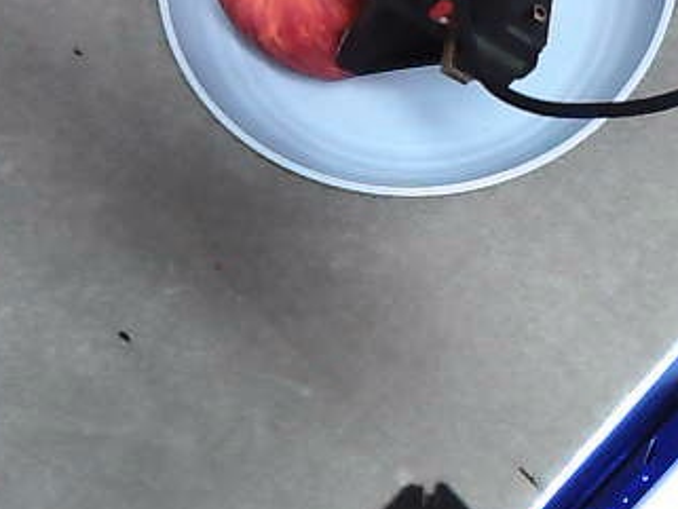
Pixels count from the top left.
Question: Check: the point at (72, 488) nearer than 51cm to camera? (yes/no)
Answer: yes

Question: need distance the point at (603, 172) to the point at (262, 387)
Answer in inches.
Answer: The distance is about 6.0in.

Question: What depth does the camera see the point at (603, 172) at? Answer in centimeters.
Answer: It's about 36.3cm away.

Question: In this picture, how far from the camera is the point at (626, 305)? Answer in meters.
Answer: I'd say 0.347m.

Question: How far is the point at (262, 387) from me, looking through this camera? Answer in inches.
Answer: The point at (262, 387) sits about 14.0in away.

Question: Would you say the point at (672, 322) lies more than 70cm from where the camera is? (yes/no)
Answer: no

